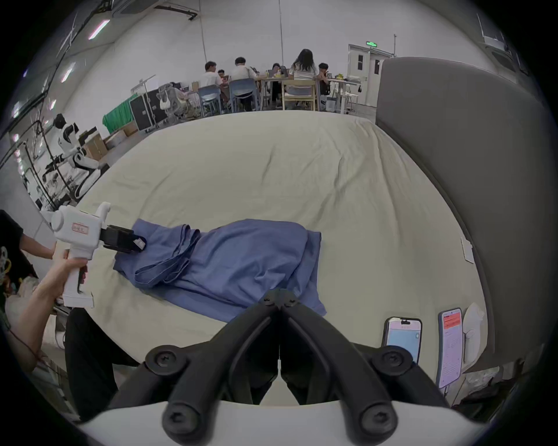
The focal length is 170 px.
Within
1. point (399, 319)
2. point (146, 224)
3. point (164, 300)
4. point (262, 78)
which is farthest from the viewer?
point (262, 78)

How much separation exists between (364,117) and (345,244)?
4161 millimetres

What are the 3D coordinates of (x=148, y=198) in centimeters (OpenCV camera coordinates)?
(-44.5, -8.5, 44.7)

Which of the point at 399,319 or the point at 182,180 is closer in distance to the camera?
the point at 399,319

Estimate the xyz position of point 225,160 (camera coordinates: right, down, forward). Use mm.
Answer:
(-194, -227, 552)

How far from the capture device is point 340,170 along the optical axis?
18.65 inches

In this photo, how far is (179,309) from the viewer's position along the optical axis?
0.769 feet

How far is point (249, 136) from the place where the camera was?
69.9 centimetres

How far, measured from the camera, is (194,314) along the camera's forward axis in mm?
231

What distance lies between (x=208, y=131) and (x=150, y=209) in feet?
2.189

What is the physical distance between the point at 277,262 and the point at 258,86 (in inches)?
131.54

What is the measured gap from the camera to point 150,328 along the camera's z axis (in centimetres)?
20.3

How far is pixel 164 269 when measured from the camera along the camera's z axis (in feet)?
0.821

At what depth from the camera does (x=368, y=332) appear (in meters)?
0.202

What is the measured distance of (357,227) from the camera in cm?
33.5

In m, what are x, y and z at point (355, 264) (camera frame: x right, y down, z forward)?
(0.142, 0.077, 0.280)

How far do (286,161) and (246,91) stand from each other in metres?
2.869

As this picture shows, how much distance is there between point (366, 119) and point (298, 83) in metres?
1.788

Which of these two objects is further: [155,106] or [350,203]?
[155,106]

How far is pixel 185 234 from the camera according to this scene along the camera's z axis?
31.6cm

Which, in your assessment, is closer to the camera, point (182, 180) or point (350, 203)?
point (350, 203)

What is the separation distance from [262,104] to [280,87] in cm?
102.5

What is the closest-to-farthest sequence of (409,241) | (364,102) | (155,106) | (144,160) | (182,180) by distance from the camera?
1. (409,241)
2. (182,180)
3. (144,160)
4. (155,106)
5. (364,102)
